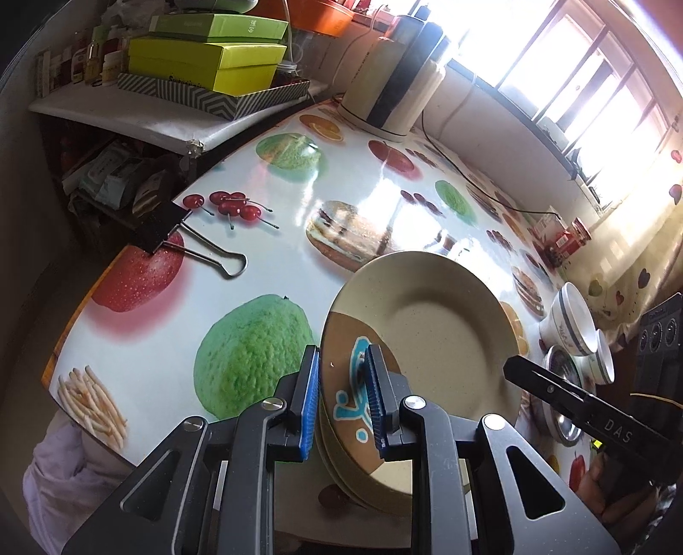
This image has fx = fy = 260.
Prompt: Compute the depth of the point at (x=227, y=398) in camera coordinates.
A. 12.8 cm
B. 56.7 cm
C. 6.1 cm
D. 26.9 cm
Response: A

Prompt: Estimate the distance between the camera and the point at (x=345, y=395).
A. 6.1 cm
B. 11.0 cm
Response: B

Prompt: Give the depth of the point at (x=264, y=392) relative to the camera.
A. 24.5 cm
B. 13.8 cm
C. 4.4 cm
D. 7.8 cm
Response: B

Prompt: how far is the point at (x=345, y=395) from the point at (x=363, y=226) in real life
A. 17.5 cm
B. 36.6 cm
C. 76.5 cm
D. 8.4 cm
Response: A

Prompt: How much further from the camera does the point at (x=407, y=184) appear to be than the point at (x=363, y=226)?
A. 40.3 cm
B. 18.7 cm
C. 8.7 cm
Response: C

